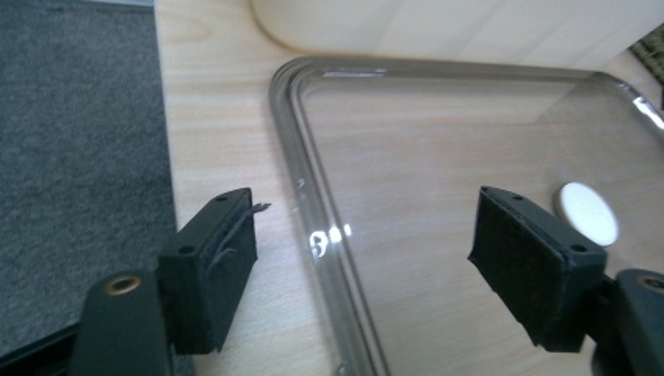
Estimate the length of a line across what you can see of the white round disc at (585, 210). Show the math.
True size ~ 3.7 cm
Edge pixels: (560, 189), (618, 237)
Size in the image = sqrt((618 - 560)**2 + (237 - 189)**2) = 75 px
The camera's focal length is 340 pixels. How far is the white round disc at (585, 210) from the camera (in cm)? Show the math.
Depth = focal length * true size / size in the image = 340 * 3.7 / 75 = 16.8 cm
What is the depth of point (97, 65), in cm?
86.2
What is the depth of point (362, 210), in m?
0.136
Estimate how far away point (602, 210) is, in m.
0.181
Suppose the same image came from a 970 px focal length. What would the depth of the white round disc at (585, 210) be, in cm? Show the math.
Depth = focal length * true size / size in the image = 970 * 3.7 / 75 = 47.9 cm
